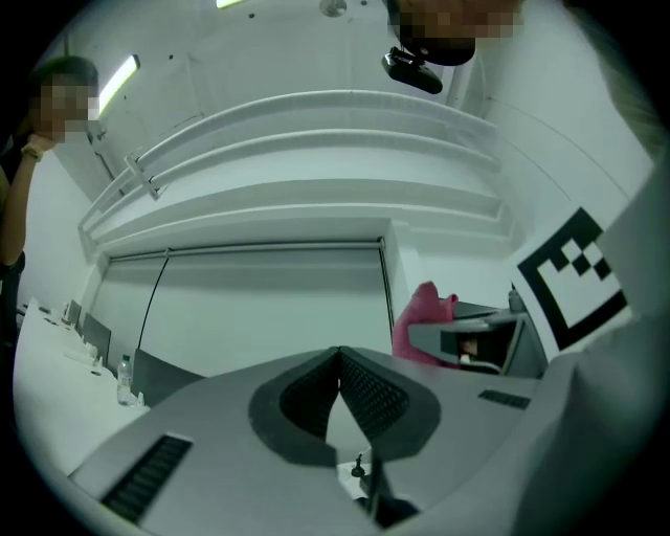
Estimate the distance between the camera and the surface at (393, 197).
Answer:
about 873mm
How much distance lies between the surface at (336, 335) and the surface at (375, 250), point to point?
Answer:
about 521mm
How far off is the surface at (375, 250) from whoever took this picture?
Answer:
about 914mm
How distant is the surface at (393, 197) from the surface at (258, 220)?
Answer:
about 792mm
Is the gap between the camera and the surface at (274, 195) smaller than 600mm? True or false?
Answer:
false
camera distance: the surface at (336, 335) less than the surface at (190, 289)? True or false?
Answer:
true
Is the surface at (258, 220) at a shallower depth than the surface at (333, 139)? True or false?
Answer:
false
Find the distance between the surface at (274, 195) and the surface at (190, 289).
Answer:
about 842mm
